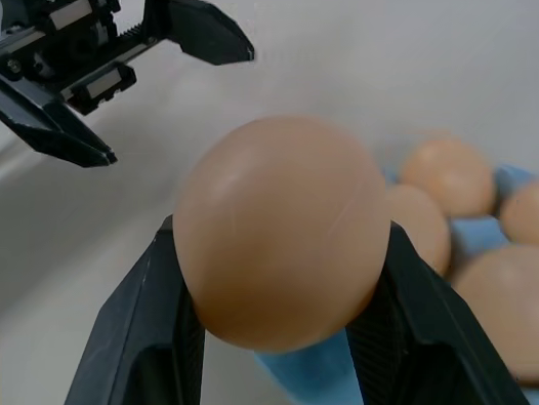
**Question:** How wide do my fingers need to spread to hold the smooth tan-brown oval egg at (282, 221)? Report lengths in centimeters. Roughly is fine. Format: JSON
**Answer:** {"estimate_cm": 4}

